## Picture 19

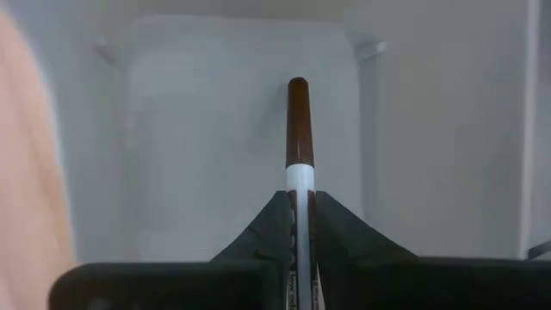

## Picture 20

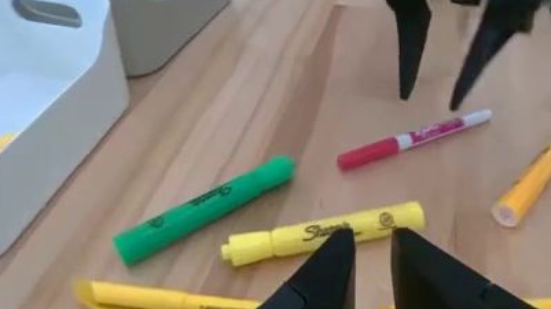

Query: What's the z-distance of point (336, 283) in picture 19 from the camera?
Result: 0.07m
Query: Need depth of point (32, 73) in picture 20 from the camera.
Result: 0.40m
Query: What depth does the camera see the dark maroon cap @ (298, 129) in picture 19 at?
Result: 0.11m
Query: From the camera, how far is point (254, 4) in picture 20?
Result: 0.49m
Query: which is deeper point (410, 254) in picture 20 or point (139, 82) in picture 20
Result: Point (139, 82) in picture 20
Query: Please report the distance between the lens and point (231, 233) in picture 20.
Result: 0.28m
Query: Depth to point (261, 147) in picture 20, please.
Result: 0.33m
